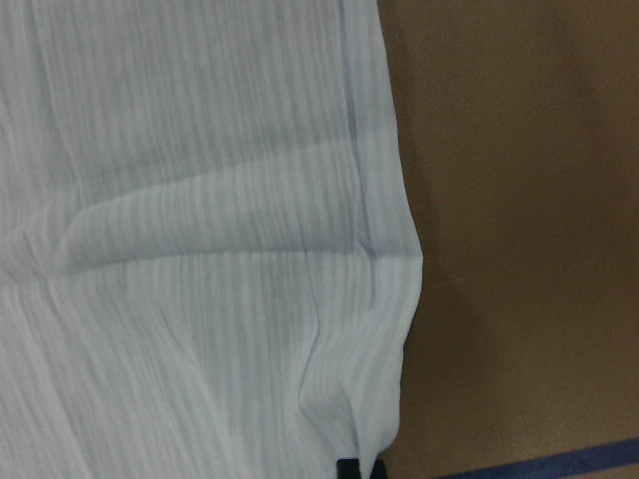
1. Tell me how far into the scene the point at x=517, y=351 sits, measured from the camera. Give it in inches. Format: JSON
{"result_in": 6.9}
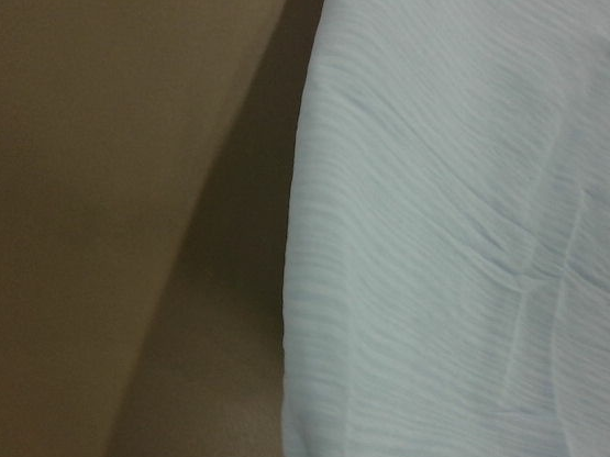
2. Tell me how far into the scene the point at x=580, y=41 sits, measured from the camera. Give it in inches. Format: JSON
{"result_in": 11.4}
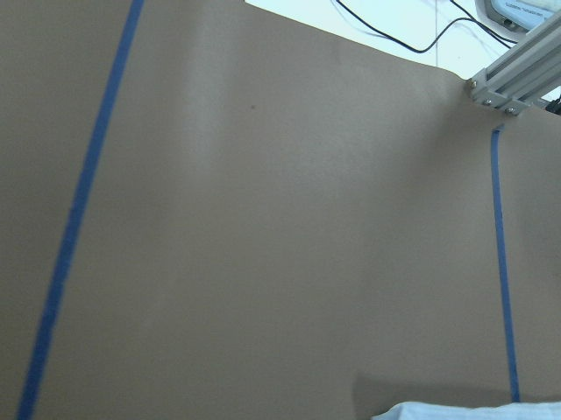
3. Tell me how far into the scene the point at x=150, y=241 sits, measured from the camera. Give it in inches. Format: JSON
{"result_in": 13.0}
